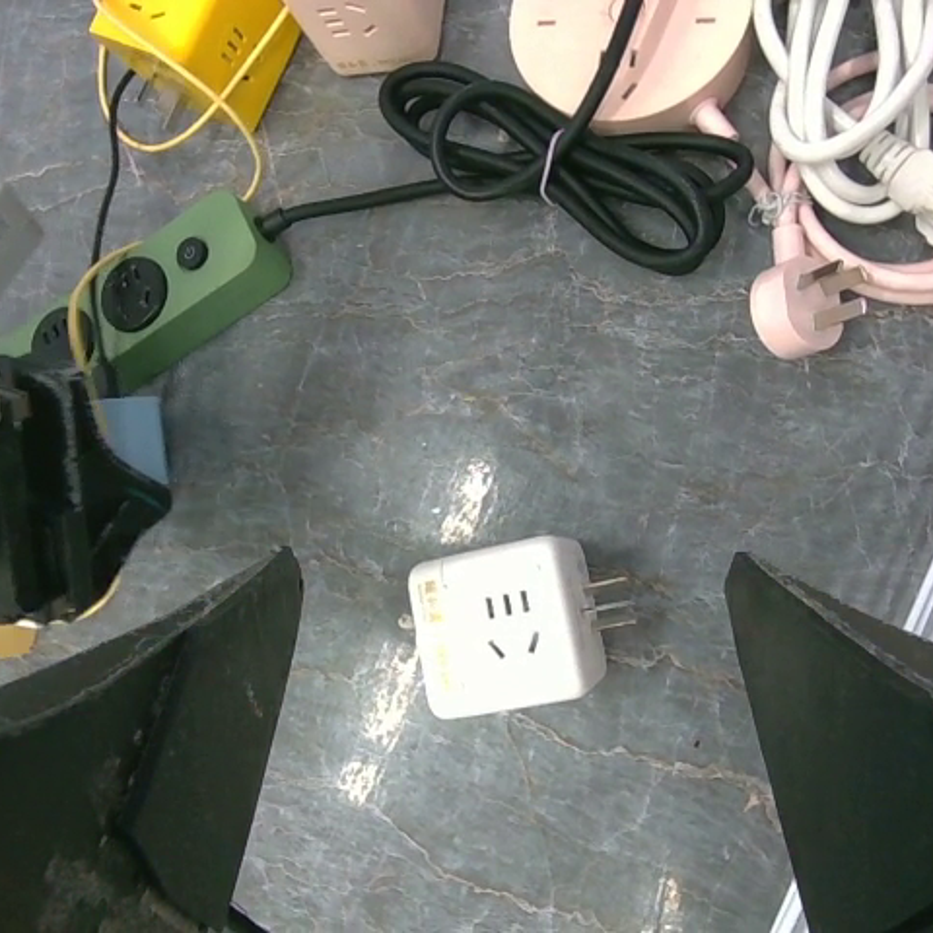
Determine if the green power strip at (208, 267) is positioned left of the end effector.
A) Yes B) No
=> A
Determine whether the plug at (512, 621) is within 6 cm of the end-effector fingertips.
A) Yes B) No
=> B
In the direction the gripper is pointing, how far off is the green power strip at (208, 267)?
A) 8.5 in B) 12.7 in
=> A
